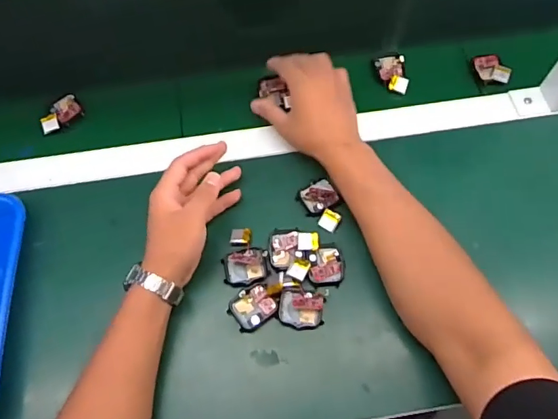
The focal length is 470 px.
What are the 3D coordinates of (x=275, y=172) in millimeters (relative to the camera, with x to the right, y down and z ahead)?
(-4, -42, 531)

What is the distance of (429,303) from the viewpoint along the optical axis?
416 mm

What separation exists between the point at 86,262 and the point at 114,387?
6.36 inches

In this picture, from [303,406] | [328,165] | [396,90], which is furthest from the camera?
[396,90]

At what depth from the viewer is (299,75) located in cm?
51.2

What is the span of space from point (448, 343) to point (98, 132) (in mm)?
460

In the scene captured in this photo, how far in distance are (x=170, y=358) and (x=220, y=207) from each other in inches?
6.35

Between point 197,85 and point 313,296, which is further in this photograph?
point 197,85

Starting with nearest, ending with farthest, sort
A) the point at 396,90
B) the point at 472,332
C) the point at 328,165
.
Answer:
the point at 472,332, the point at 328,165, the point at 396,90

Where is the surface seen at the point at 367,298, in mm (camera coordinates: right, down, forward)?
(90, 90, 479)

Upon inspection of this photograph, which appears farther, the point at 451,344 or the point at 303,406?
the point at 303,406

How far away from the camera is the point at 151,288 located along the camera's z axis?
0.43m

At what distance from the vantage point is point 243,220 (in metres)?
0.52

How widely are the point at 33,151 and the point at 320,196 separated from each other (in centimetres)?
34.9

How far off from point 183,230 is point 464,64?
1.387ft

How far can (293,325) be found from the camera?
0.47m

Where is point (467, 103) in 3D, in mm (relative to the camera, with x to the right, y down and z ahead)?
(241, -135, 601)

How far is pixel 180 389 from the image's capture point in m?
0.45

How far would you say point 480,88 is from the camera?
0.60 meters

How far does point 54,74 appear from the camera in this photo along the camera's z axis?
66.5cm

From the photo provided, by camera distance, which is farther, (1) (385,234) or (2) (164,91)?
(2) (164,91)

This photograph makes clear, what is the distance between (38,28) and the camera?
2.172ft

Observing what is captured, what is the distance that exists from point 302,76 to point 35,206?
321 mm
